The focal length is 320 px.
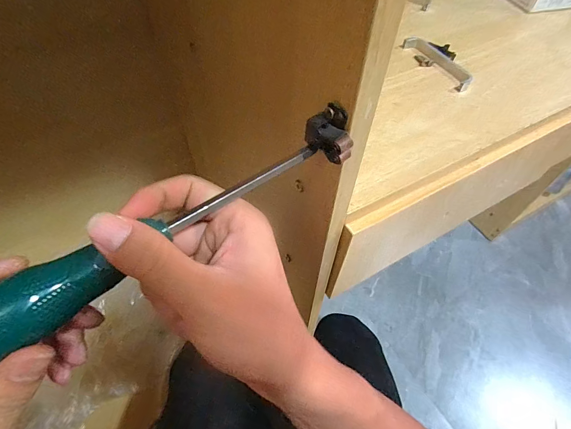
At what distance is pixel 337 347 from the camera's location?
27.45 inches

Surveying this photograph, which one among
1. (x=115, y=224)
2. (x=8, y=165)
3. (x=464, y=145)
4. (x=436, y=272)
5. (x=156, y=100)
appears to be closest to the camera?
(x=115, y=224)

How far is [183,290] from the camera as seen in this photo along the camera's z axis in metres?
0.137

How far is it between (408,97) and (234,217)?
26.1 centimetres

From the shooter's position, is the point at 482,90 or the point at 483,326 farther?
the point at 483,326

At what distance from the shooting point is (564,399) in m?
0.823

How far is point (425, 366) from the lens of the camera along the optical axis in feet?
2.804

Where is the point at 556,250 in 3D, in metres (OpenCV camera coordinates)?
(0.900, 0.121, 1.063)

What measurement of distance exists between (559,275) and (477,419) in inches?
21.26

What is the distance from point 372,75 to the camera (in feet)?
0.492

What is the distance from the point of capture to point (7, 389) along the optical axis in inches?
5.02

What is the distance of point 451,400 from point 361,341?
348 mm

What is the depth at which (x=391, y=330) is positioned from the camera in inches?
36.10

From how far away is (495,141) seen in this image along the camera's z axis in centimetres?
29.9

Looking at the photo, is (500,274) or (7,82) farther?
(500,274)

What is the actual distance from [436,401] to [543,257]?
0.618 m

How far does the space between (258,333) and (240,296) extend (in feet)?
0.065

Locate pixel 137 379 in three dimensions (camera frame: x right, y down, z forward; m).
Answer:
(-0.342, 0.382, 0.741)

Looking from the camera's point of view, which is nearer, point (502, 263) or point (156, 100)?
point (156, 100)

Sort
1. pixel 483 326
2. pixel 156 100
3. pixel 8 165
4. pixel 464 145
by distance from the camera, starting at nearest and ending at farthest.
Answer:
pixel 464 145 < pixel 8 165 < pixel 156 100 < pixel 483 326

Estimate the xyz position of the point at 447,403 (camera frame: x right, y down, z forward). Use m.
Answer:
(0.407, 0.475, 0.806)

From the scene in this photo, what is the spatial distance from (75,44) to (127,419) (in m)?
0.783

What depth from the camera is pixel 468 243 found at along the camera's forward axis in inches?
42.06
